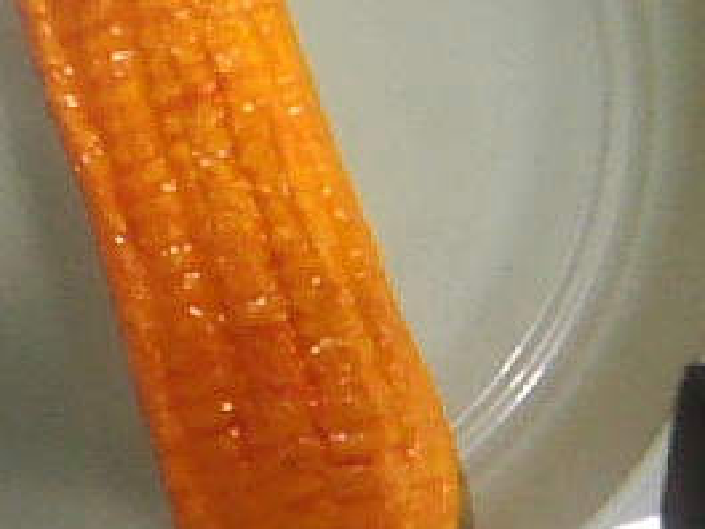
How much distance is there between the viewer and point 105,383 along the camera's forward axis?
0.216 metres

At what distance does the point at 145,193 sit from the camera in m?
0.184

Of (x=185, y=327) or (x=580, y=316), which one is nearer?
(x=185, y=327)

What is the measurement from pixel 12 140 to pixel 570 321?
0.321ft

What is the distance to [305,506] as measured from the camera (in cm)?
18.4

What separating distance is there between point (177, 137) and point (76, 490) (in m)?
0.065

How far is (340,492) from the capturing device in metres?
0.184

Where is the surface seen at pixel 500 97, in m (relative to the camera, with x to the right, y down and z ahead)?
(0.026, -0.029, 0.228)

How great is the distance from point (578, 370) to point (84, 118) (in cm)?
9.0

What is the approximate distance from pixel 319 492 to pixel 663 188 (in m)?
0.079

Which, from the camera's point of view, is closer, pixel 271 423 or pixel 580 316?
pixel 271 423

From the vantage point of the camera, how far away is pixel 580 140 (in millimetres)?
226

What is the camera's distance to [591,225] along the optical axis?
0.734 feet

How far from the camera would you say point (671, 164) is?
0.719ft

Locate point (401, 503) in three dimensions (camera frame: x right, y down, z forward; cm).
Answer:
(0.7, 3.2, 18.4)

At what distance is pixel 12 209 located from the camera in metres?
0.216

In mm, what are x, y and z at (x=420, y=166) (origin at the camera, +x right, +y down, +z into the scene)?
(12, -17, 225)

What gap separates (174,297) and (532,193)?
0.071 metres

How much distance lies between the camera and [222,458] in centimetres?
18.4

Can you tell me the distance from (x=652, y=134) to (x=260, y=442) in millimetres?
87
